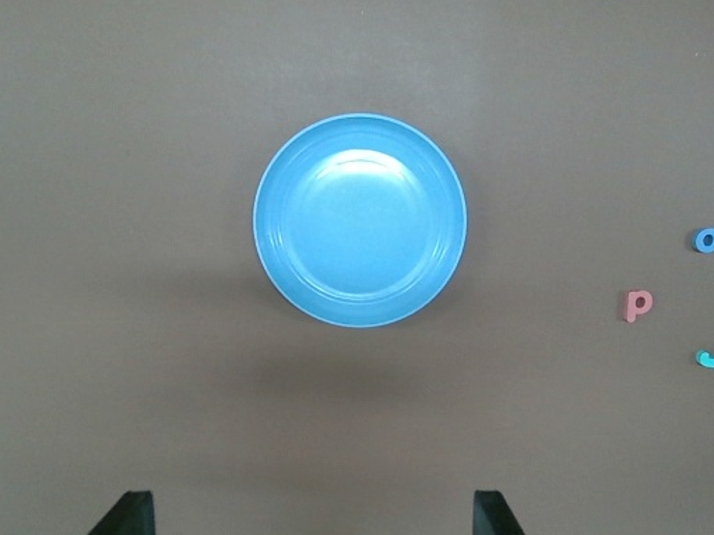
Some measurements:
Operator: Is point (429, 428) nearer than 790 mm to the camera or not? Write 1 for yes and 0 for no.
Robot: 1
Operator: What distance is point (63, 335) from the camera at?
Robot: ~537 mm
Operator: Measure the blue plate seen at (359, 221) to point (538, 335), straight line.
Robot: ~217 mm
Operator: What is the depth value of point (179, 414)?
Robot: ~554 mm
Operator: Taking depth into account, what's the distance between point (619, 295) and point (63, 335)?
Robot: ~563 mm
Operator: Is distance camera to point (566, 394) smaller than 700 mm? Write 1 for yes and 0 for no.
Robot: 1
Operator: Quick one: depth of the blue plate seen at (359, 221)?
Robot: ~523 mm
